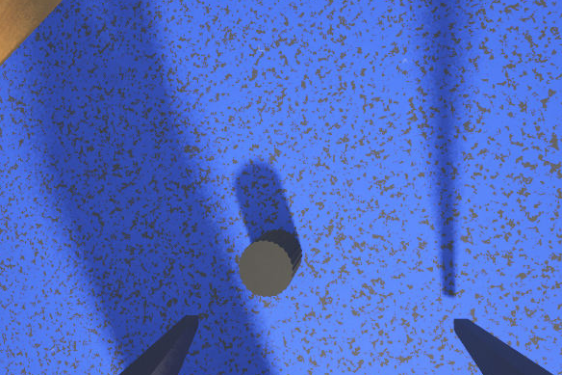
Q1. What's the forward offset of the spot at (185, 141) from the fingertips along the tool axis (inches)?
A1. 1.1 inches.

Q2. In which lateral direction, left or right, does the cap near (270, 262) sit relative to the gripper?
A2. Left.

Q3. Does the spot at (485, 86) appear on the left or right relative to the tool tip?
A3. Right.

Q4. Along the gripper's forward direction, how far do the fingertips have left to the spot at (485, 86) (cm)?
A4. 0.8 centimeters.

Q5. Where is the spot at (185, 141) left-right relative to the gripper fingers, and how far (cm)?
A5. 5.7 centimeters left.

